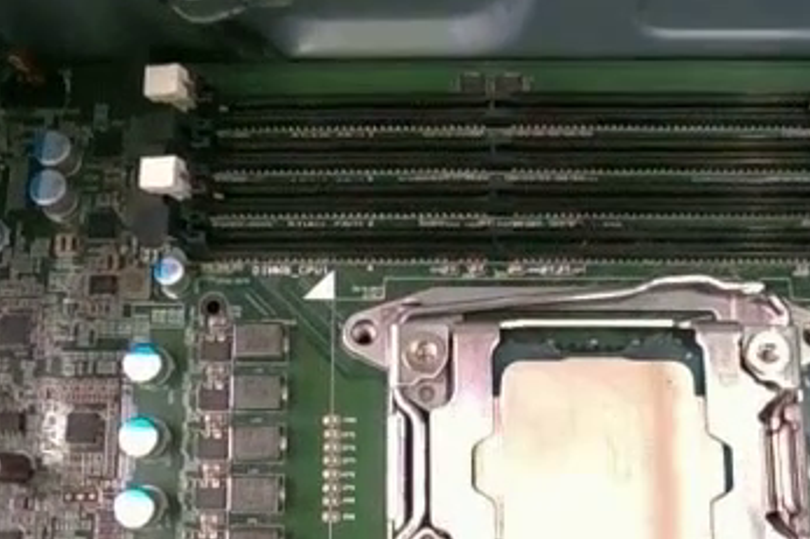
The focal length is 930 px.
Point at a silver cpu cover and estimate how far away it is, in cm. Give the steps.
Location: (598, 493)
Edges: (387, 481), (807, 462)
Apparent size = √((807 - 387)² + (481 - 462)²) = 420 px
True size ≈ 8.3 cm
Depth = focal length · true size / apparent size = 930 · 8.3 / 420 = 18.4 cm
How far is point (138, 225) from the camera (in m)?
0.184
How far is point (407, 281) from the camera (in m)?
0.197
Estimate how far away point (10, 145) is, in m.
0.206
